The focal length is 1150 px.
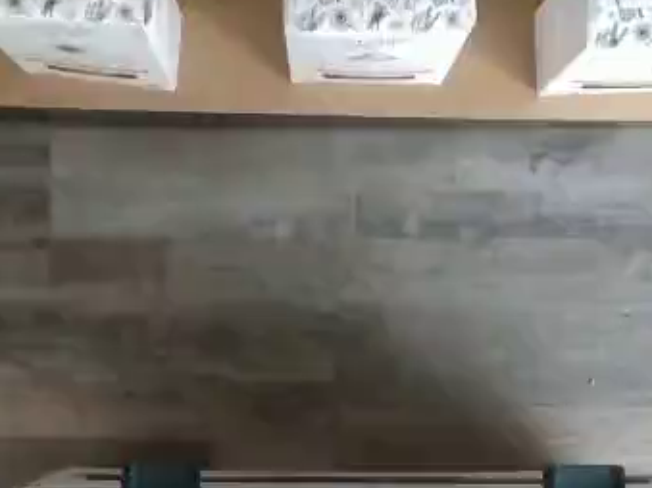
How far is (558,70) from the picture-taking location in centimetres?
86.0

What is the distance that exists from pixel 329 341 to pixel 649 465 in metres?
0.292

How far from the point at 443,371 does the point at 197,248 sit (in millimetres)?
238

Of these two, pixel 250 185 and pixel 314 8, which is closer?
pixel 314 8

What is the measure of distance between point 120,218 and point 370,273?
222 millimetres

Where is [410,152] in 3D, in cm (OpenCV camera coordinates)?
(7.3, -7.8, 100.6)

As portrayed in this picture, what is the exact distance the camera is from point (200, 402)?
0.991 metres

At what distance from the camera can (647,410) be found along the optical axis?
0.995 meters

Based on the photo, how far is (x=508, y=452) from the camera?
99.2 centimetres

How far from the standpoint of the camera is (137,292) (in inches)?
39.25

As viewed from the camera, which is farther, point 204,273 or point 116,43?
point 204,273

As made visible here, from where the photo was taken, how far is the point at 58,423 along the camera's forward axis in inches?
38.97

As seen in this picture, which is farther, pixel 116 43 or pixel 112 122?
pixel 112 122

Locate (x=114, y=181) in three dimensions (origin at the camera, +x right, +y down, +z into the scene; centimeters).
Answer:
(-18.4, -5.4, 100.5)

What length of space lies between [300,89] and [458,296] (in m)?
0.224

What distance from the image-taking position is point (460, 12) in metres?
0.752

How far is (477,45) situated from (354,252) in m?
0.200

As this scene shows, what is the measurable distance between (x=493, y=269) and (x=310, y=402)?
194 mm

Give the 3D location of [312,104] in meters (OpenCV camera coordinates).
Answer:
(-0.011, -0.111, 0.937)

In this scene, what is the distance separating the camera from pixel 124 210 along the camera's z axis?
100.3 cm

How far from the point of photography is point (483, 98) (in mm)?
939
